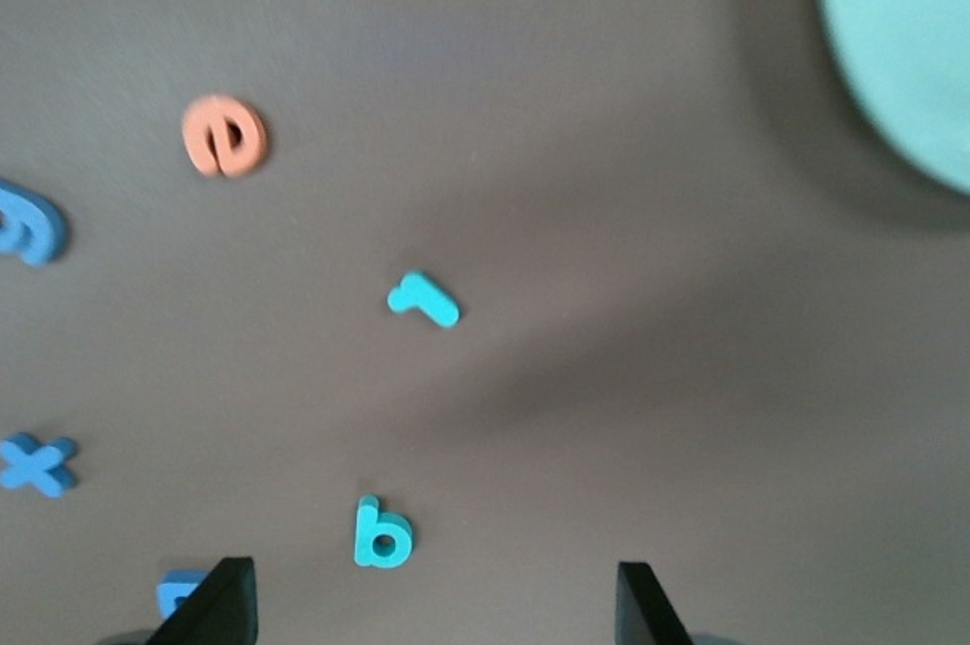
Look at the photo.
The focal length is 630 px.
(1) Compute the lateral displacement of the green plate seen at x=914, y=57 from the center of the fingertips. Answer in a sentence.
Solution: I need to move sideways to line up with the green plate seen at x=914, y=57, and the move is 16.0 centimetres to the right.
(2) In the tool frame, what's the up/down move from the current aim to the teal letters seen at x=426, y=300? Answer in a sentence.
Solution: Seen from the wrist camera, the teal letters seen at x=426, y=300 sit off the gripper axis vertically, at 6.9 centimetres up.
(3) Homework: given the wrist camera view, must the robot's hand move up or down to point directly at the green plate seen at x=914, y=57? Answer in a sentence.
Solution: Judging by the wrist camera, the tool tip reaches alignment with the green plate seen at x=914, y=57 by moving up.
(4) How far should you strafe to line up with the teal letters seen at x=426, y=300? Answer in a sentence.
Solution: Measured left/right from the fingertips, the teal letters seen at x=426, y=300 sit 1.0 centimetres to the left.
(5) Along the approach direction, how far must the gripper still advance to reach the green plate seen at x=914, y=57? Answer in a sentence.
Solution: The axial distance from the jaws to the green plate seen at x=914, y=57 is 6.6 centimetres.
(6) find the forward offset of the teal letters seen at x=426, y=300 from the fingertips along the gripper's pointing direction
Answer in a sentence.
Solution: The gripper's remaining advance to be level with the teal letters seen at x=426, y=300 is 7.9 centimetres.
